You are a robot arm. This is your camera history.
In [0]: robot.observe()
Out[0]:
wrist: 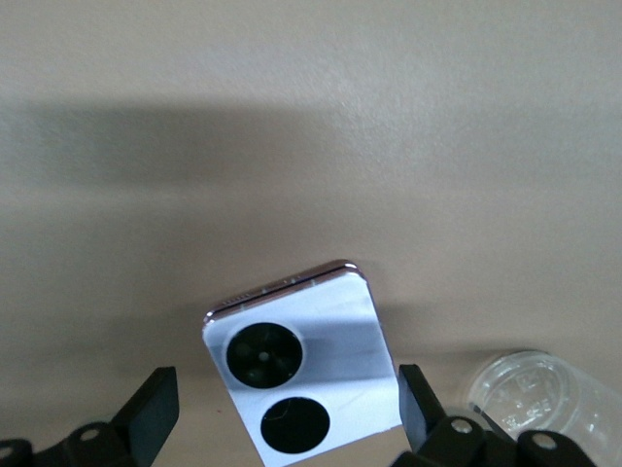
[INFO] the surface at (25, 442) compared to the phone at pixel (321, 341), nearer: The surface at (25, 442)
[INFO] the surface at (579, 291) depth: 18.1 cm
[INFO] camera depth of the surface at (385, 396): 18.1 cm
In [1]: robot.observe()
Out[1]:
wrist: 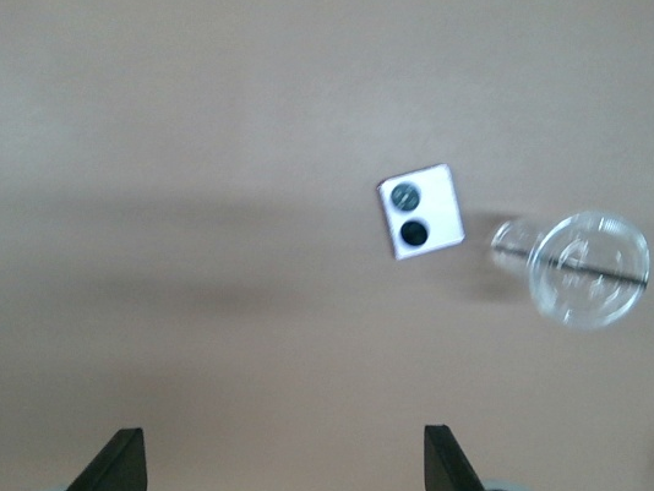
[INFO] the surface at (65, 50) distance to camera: 48.9 cm
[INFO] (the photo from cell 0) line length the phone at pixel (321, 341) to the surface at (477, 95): 12.2 cm
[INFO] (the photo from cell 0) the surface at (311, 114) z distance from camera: 14.8 cm
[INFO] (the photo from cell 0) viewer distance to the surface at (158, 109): 14.2 cm
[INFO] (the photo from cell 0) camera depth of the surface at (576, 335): 18.8 cm
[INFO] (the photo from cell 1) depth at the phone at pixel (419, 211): 51.7 cm
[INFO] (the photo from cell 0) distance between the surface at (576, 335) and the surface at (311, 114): 17.0 cm
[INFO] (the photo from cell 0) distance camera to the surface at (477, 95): 15.2 cm
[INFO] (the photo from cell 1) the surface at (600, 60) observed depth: 49.8 cm
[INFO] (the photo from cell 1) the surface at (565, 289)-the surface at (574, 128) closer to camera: The surface at (565, 289)
